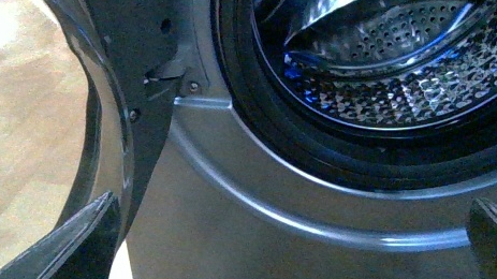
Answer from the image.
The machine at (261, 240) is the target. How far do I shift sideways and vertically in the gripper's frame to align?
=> Right: 0.004 m and down: 0.299 m
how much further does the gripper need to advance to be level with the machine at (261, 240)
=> Roughly 0.293 m
